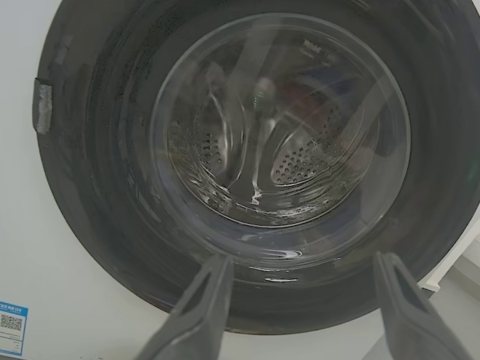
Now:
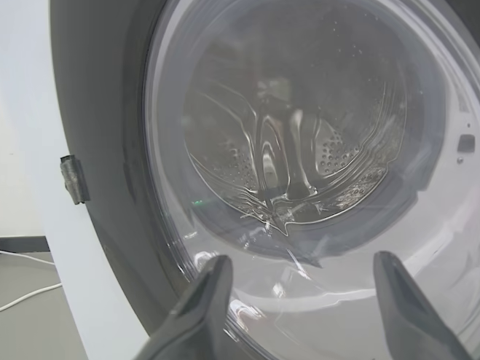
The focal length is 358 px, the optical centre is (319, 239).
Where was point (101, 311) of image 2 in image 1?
[5, 238]
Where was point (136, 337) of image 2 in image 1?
[31, 277]
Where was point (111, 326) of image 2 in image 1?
[8, 257]
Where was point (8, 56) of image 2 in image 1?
out of view
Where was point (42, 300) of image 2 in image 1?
out of view
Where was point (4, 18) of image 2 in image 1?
out of view
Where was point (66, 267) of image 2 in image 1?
out of view
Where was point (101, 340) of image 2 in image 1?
out of view
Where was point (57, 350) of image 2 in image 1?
out of view
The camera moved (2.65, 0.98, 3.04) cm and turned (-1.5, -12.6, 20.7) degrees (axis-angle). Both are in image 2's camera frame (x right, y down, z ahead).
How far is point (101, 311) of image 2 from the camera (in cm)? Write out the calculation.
Match in image 1: (5, 238)
Lens distortion: too large to triangulate
Estimated depth ≈ 47.1 cm
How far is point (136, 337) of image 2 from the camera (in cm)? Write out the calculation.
Match in image 1: (31, 277)
Lens distortion: too large to triangulate
Estimated depth ≈ 50.0 cm
